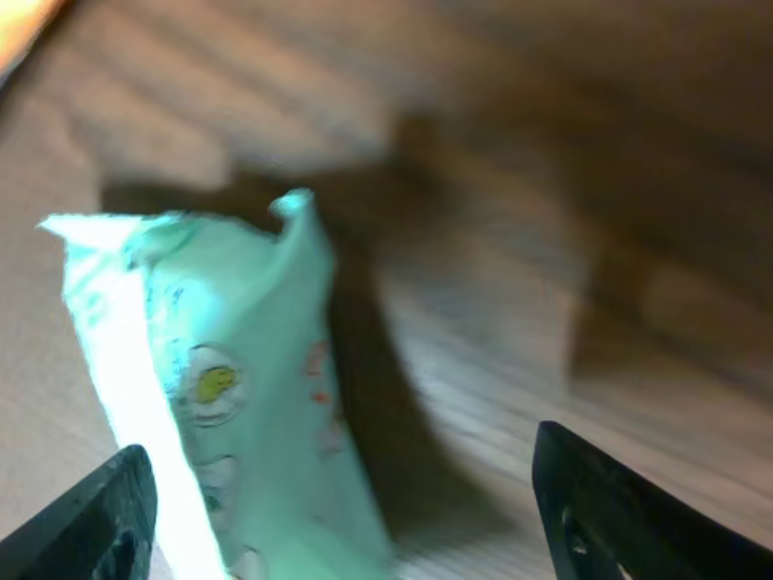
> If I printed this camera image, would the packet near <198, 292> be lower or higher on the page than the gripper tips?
In the camera image, the packet near <198, 292> appears higher than the gripper tips.
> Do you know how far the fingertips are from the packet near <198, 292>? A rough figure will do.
4 centimetres in a straight line.
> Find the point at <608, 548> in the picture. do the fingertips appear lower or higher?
The fingertips are higher in the picture.
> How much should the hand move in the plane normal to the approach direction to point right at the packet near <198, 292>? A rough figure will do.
It's 2 centimetres left and 3 centimetres up in the gripper's frame.
